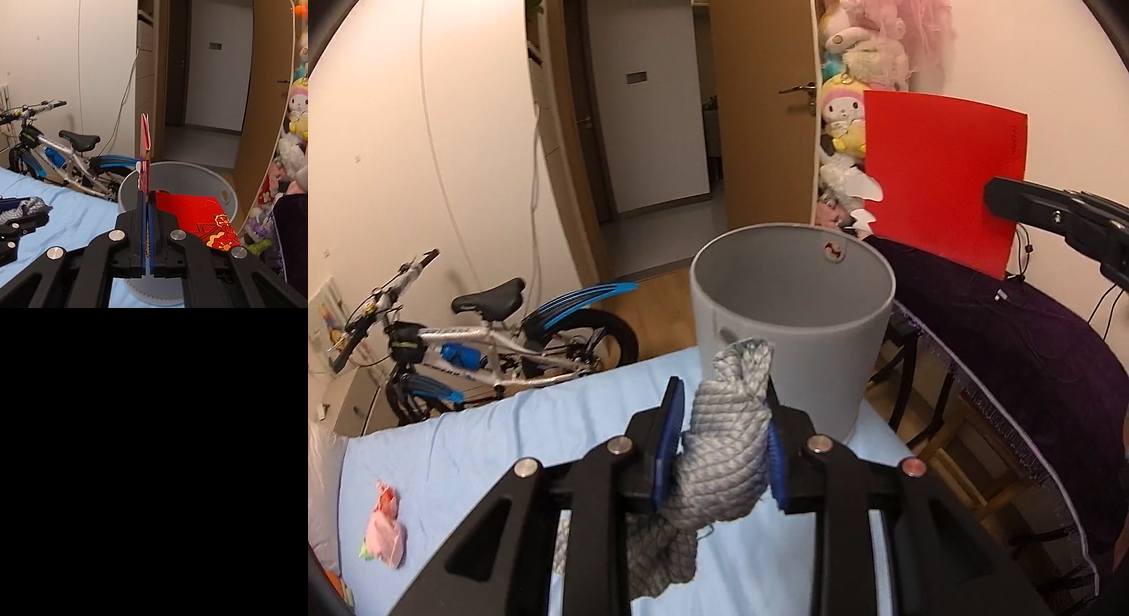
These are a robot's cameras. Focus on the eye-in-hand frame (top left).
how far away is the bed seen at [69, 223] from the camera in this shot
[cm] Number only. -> 60.6
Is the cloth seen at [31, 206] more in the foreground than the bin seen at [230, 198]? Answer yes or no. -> Yes.
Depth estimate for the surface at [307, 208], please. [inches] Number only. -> 19.9
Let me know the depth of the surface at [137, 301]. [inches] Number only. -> 15.2
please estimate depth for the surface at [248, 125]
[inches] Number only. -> 59.0
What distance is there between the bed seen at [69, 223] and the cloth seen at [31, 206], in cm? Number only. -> 49.0
